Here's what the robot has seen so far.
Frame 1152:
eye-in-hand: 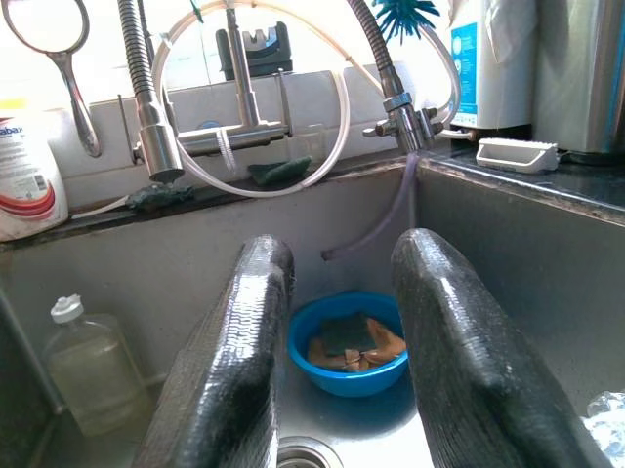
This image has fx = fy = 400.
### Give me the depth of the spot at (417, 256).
83 mm

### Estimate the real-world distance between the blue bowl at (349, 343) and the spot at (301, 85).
328 mm

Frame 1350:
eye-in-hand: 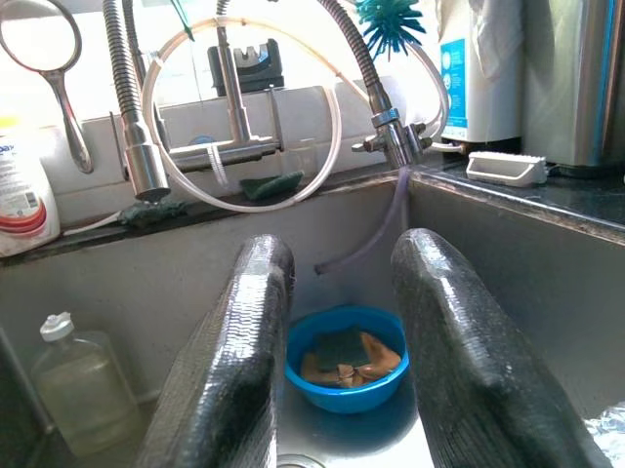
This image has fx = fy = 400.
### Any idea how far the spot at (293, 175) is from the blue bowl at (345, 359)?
228 mm

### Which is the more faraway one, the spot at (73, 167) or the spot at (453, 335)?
the spot at (73, 167)

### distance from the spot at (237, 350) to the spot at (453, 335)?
34 mm

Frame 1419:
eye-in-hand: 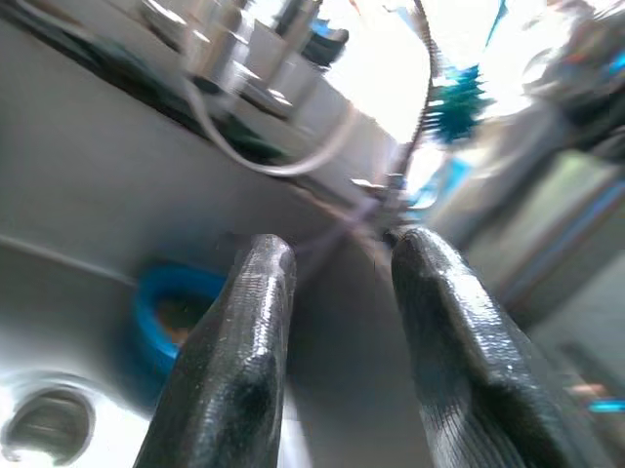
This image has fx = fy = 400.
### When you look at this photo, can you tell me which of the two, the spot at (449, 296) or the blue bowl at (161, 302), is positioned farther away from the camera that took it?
the blue bowl at (161, 302)

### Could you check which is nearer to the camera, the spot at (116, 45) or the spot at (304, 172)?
the spot at (116, 45)

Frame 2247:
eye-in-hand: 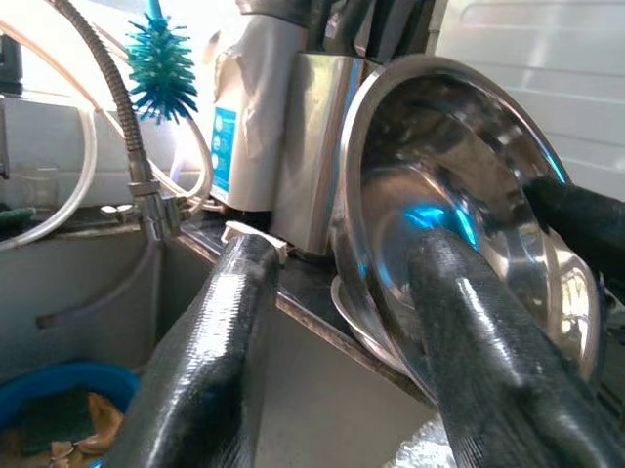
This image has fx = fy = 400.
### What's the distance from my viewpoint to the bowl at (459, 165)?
182 mm

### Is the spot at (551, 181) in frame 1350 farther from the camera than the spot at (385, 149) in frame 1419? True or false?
false

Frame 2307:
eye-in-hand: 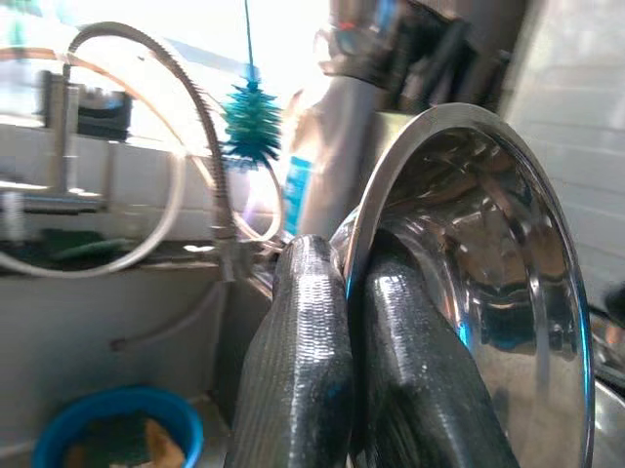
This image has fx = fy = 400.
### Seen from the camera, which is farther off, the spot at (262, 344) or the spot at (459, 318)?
the spot at (459, 318)

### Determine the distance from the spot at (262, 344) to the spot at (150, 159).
460 mm

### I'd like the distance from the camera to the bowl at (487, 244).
170 mm

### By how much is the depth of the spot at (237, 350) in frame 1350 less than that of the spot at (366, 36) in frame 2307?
377 mm

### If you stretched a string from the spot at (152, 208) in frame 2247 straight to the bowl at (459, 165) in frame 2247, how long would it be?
249 mm

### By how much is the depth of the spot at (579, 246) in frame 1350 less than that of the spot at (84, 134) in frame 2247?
166 mm

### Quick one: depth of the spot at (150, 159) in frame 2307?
467 mm

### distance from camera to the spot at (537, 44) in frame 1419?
457 mm

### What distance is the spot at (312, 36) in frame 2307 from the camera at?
460 mm

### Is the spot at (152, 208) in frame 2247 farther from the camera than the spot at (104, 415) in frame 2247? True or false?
false

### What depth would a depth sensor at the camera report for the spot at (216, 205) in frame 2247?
508 mm

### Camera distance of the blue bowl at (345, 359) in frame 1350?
464 mm

